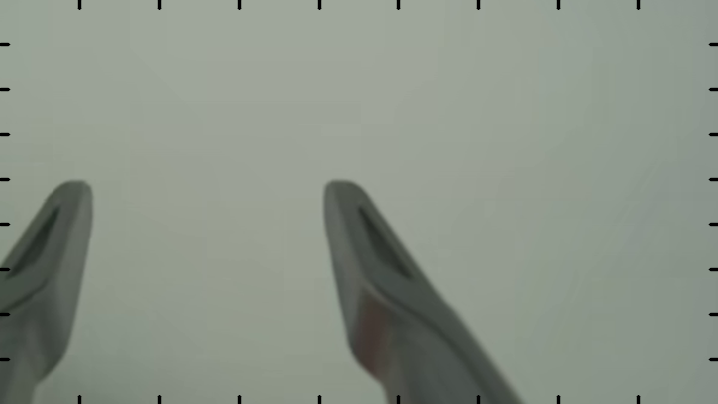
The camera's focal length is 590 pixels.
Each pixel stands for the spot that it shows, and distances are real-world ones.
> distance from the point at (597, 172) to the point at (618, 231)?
1.8 in
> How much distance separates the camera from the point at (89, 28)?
18.1 in
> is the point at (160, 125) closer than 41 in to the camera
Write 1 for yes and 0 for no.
1
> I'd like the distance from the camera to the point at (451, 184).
18.6 in
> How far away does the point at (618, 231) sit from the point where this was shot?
18.6 in
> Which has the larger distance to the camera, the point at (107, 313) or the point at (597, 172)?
the point at (107, 313)
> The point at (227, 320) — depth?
20.7 in
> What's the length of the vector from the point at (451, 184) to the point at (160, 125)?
9.4 in
